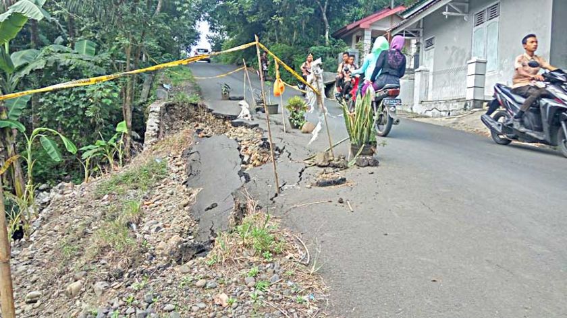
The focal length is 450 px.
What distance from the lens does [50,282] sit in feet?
16.8

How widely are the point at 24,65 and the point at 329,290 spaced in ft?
30.8

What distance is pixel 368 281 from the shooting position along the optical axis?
318 cm

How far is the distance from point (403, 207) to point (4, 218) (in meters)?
3.41

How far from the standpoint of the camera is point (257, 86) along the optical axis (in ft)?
64.8

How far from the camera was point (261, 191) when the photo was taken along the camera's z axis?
5.46 metres

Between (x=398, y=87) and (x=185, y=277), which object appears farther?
(x=398, y=87)

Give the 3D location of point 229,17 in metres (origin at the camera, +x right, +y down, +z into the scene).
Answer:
(-3.23, -8.40, 26.98)

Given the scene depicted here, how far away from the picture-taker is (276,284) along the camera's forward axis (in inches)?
127

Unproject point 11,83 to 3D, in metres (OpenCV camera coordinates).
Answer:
(-5.55, -1.55, 9.25)

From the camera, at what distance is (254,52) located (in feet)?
96.8

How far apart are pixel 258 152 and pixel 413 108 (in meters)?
10.2

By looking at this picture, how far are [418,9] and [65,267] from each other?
14956 mm

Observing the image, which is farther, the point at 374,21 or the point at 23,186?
the point at 374,21

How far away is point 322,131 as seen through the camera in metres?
9.15

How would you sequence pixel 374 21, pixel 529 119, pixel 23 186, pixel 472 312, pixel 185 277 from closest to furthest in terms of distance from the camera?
pixel 472 312 → pixel 185 277 → pixel 529 119 → pixel 23 186 → pixel 374 21

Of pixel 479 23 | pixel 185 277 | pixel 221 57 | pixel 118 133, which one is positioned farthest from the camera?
pixel 221 57

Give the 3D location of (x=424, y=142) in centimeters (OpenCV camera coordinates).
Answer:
(258, -30, 827)

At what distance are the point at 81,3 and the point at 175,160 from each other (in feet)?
16.7

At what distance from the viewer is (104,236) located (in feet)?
17.4

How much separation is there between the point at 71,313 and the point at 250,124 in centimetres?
589

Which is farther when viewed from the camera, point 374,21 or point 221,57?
point 221,57

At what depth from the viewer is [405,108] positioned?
16.6 metres
